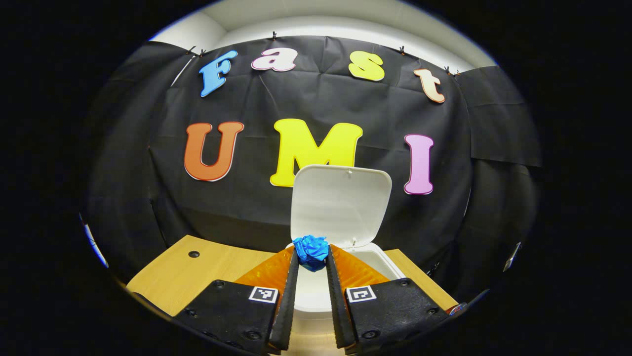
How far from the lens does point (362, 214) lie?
0.288m

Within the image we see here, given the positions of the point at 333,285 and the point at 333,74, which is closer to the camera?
the point at 333,285

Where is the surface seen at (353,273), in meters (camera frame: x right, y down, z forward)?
(0.027, 0.071, 0.088)

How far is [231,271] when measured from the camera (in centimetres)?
43.5

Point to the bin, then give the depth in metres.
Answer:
[375, 256], 0.273 metres

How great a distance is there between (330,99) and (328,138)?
0.643 feet

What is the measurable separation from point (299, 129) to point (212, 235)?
675 mm

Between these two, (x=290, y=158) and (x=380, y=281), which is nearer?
(x=380, y=281)

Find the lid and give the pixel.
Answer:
(340, 205)

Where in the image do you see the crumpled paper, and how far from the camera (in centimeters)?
(310, 250), 12.5 centimeters

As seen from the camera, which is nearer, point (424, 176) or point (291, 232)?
point (291, 232)

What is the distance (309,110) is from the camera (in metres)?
0.576

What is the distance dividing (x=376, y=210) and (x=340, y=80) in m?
0.621

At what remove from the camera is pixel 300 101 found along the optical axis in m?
0.567

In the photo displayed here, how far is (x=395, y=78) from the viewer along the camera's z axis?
55.1 centimetres

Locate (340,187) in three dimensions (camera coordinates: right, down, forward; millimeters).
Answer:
(47, 13, 272)

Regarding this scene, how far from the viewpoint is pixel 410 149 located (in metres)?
0.570

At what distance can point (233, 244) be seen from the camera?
2.022ft

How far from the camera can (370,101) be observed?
57.7cm

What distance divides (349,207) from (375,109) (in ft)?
1.776
